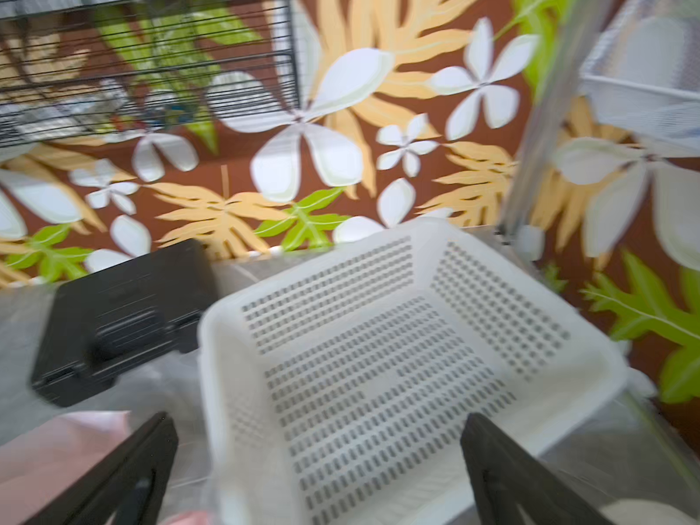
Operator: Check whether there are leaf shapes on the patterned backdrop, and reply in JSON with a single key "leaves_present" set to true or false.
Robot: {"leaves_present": true}
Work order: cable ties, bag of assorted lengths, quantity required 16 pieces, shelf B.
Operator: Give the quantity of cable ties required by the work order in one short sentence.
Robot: The work order requires 16 pieces.
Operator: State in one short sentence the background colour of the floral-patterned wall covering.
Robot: The background of the floral covering is reddish brown.
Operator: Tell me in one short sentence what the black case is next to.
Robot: The black case is next to a white perforated basket.
Operator: Should the end effector go left or right so it's aligned with the white perforated basket at (398, 362)?
Robot: right
